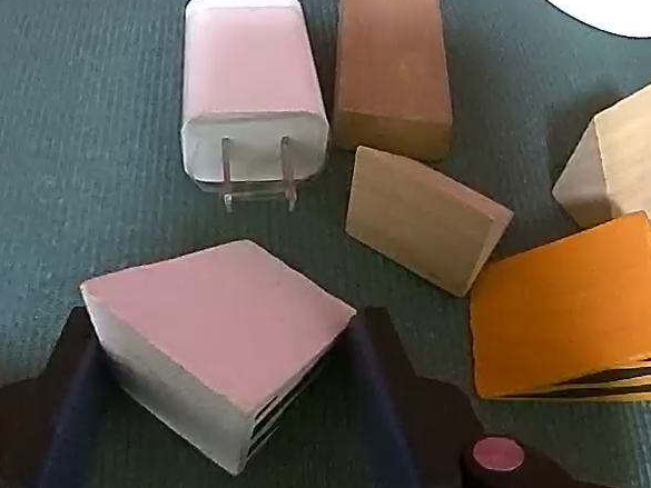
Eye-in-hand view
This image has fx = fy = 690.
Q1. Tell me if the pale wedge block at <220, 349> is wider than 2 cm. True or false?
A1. true

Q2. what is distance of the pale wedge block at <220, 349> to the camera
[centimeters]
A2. Roughly 9.9 cm from the viewpoint.

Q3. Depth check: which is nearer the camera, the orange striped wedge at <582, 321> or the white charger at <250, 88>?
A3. The orange striped wedge.

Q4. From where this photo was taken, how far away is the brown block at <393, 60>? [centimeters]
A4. About 16.2 cm.

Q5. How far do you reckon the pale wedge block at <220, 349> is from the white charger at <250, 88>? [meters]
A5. Around 0.062 m, point to point.

